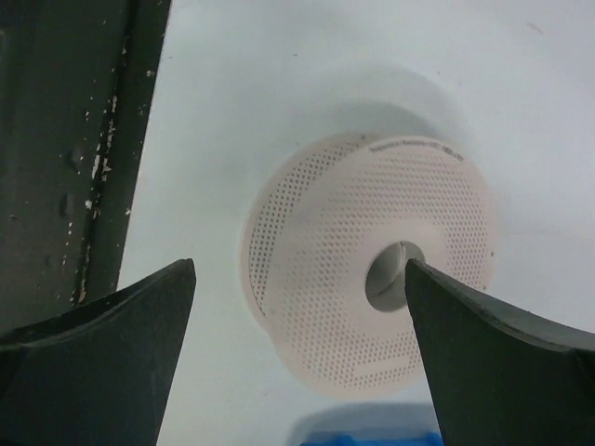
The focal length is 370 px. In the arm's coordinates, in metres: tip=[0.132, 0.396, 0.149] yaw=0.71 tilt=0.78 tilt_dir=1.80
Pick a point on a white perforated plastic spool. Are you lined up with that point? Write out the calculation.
White perforated plastic spool: pixel (400, 190)
Going straight down, the gripper lands at: (226, 215)
Error right in the image ≈ 0.102 m
Error up in the image ≈ 0.019 m
Image right, in the arm's axes = (cos(yaw), sin(yaw)) = (cos(0.71), sin(0.71)) = (0.758, 0.652)
Image up, in the arm's axes = (-sin(yaw), cos(yaw)) = (-0.652, 0.758)
Move = error right × image right + error up × image up = 0.102 × (0.758, 0.652) + 0.019 × (-0.652, 0.758) = (0.065, 0.081) m
Goal = tip + move = (0.132, 0.396) + (0.065, 0.081) = (0.197, 0.477) m
Length of the move = √(0.065² + 0.081²) = 0.104 m
Lined up (within 0.02 m)? 0.104 ≥ 0.02, so no
